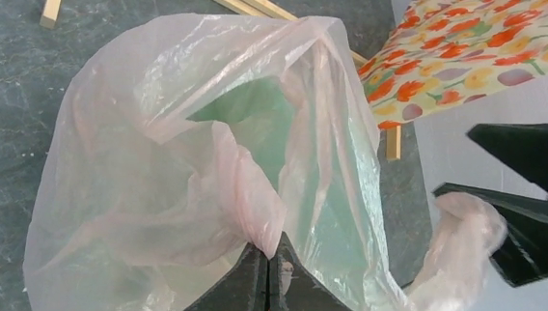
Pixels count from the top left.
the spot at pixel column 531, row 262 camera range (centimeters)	25.7
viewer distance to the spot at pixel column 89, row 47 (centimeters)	47.6
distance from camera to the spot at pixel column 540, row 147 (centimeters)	29.9
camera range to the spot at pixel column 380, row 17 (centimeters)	85.7
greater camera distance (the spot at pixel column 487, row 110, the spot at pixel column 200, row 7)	spot at pixel column 487, row 110
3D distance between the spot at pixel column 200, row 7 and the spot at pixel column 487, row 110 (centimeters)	56.5
